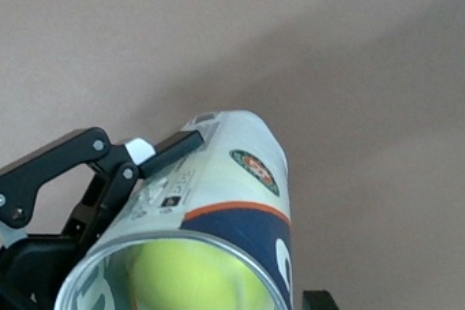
Question: Is a 7.1 cm forward movement of the gripper going to overshoot the tennis ball with the fingertips?
Answer: Yes.

Question: Is the gripper pointing at the tennis ball with an error of more than 3.4 cm?
Answer: No.

